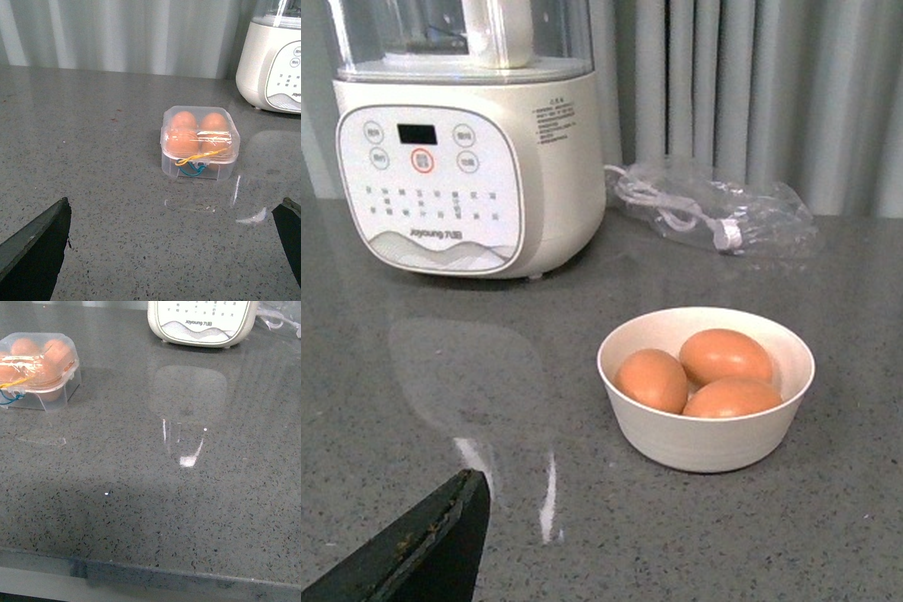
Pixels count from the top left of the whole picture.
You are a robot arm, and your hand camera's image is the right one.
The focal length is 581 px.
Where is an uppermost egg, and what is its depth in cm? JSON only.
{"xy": [726, 353], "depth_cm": 34.3}
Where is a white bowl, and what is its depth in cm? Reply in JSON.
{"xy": [701, 436], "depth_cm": 28.4}
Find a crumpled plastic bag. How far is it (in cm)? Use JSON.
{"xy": [707, 210], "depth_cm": 63.3}
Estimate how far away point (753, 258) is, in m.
0.586
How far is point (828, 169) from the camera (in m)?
0.701
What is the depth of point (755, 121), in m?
0.672
